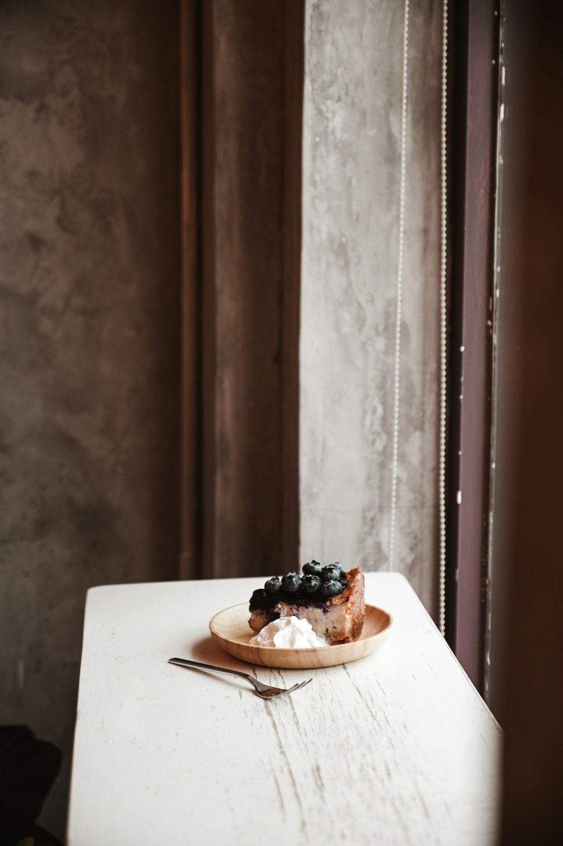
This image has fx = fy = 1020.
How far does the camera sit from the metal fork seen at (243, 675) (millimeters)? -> The estimated depth of the metal fork seen at (243, 675) from the camera is 975 mm.
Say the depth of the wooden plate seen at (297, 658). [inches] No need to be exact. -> Along the camera's viewing axis, the wooden plate seen at (297, 658) is 39 in out.
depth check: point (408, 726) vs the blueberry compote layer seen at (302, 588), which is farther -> Between point (408, 726) and the blueberry compote layer seen at (302, 588), the object deeper in the scene is the blueberry compote layer seen at (302, 588).
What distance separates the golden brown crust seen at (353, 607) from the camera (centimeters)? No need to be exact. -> Along the camera's viewing axis, the golden brown crust seen at (353, 607) is 103 cm out.
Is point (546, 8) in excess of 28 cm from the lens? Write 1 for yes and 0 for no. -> 1
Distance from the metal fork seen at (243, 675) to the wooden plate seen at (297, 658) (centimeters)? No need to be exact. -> From the wooden plate seen at (297, 658) to the metal fork seen at (243, 675) it is 5 cm.
